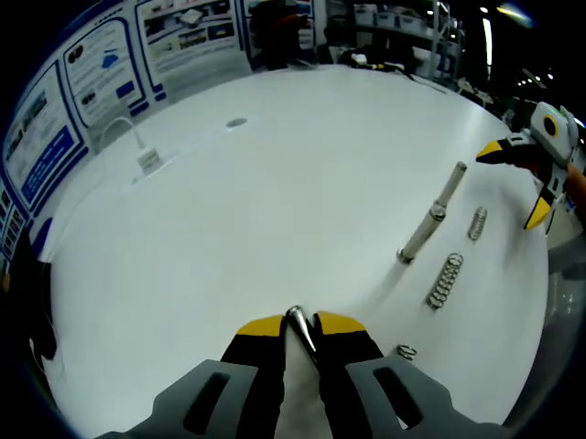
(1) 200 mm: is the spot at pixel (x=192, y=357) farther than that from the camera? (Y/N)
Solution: N
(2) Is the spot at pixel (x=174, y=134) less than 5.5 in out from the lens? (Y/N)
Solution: N
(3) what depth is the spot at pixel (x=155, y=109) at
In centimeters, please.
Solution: 121.2 cm
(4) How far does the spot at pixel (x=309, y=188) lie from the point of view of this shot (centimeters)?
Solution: 19.2 cm
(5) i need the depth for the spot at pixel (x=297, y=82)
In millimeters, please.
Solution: 509 mm
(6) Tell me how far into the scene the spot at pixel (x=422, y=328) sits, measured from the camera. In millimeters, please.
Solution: 104 mm
